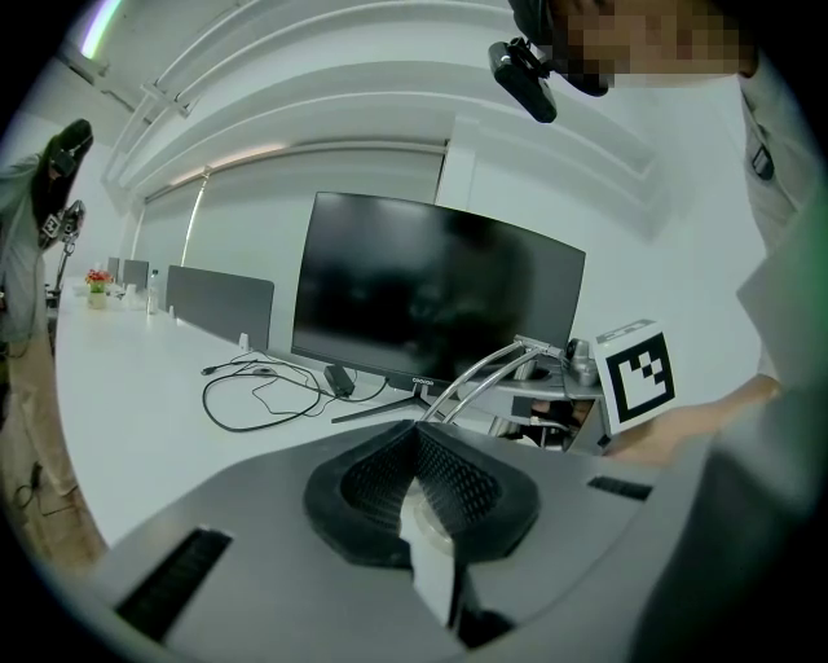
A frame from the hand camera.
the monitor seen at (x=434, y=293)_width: 35 cm
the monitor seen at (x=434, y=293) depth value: 37 cm
